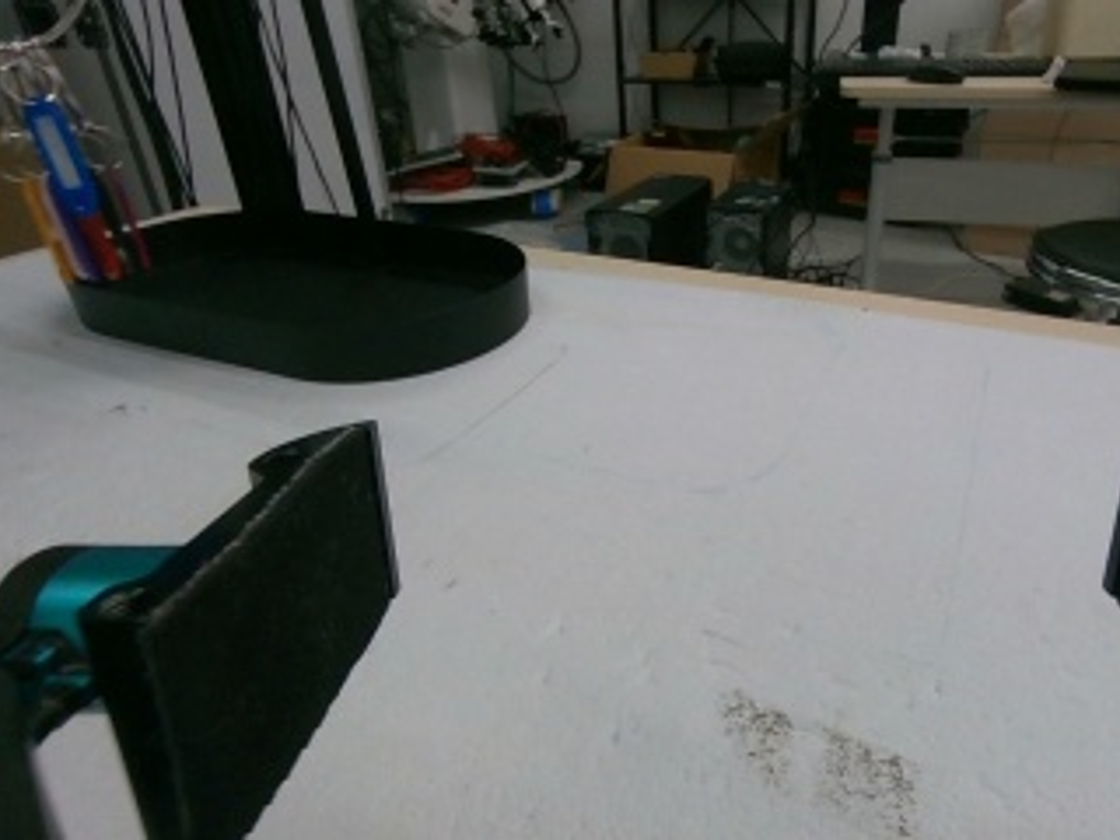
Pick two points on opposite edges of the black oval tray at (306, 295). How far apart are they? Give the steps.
Actual size ≈ 25.5 cm
Edge pixels: (71, 297), (526, 297)
Apparent size = 526 − 71 = 455 px
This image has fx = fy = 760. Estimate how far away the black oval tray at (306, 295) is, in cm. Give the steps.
Depth = focal length × actual size ÷ apparent size = 760 × 25.5 ÷ 455 = 42.6 cm
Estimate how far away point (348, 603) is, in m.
0.080
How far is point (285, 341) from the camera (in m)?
0.363
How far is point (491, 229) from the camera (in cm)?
279.1
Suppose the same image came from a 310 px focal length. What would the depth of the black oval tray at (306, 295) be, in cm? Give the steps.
Depth = focal length × actual size ÷ apparent size = 310 × 25.5 ÷ 455 = 17.4 cm
